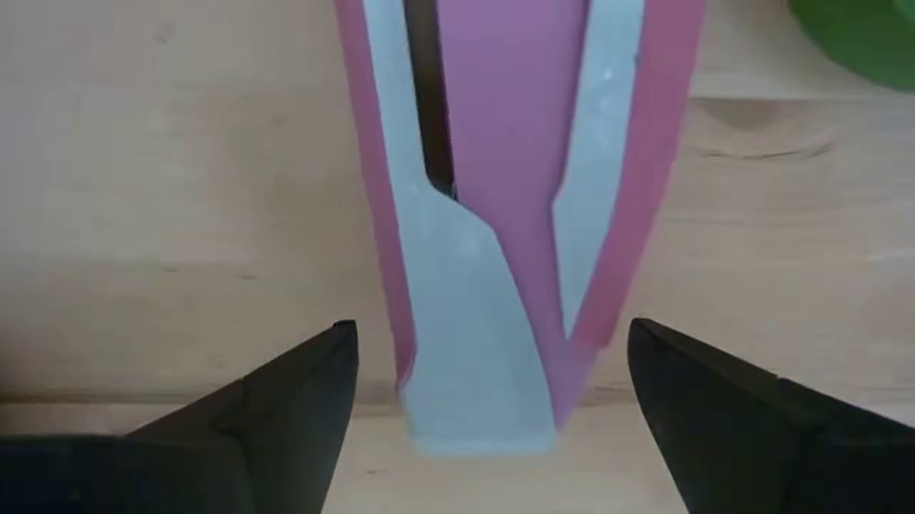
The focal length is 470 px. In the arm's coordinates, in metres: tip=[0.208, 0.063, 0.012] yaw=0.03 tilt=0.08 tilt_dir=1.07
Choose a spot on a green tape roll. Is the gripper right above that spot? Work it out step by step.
Green tape roll: pixel (862, 29)
Going straight down, the gripper lands at: (498, 339)
Error right in the image: about 0.081 m
Error up in the image: about 0.069 m
Image right, in the arm's axes = (cos(yaw), sin(yaw)) = (cos(0.03), sin(0.03)) = (1.000, 0.030)
Image up, in the arm's axes = (-sin(yaw), cos(yaw)) = (-0.030, 1.000)
Move = error right * image right + error up * image up = 0.081 * (1.000, 0.030) + 0.069 * (-0.030, 1.000) = (0.079, 0.071) m
New position = tip + move = (0.208, 0.063) + (0.079, 0.071) = (0.287, 0.134) m
Length of the move = sqrt(0.079^2 + 0.071^2) = 0.106 m
Lined up (within 0.02 m)? 0.106 >= 0.02, so no
